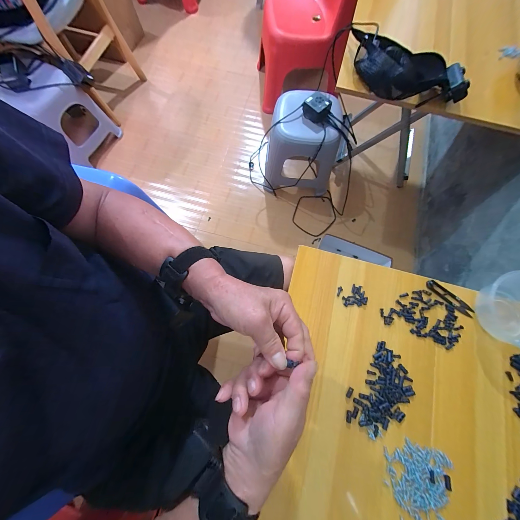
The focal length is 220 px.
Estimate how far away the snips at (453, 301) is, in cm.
43.6
